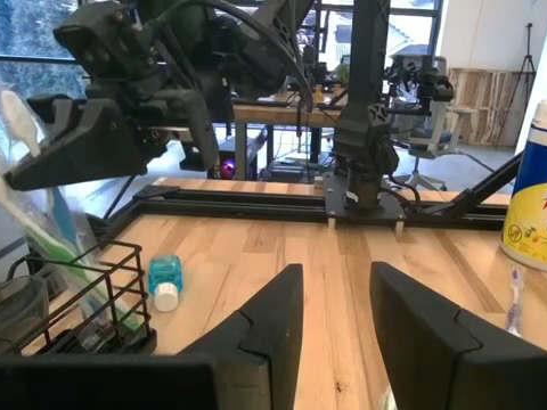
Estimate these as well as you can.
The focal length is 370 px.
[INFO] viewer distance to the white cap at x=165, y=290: 37.6 cm
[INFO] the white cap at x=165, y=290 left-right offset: Left: 15.5 cm
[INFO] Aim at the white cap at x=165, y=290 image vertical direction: Down
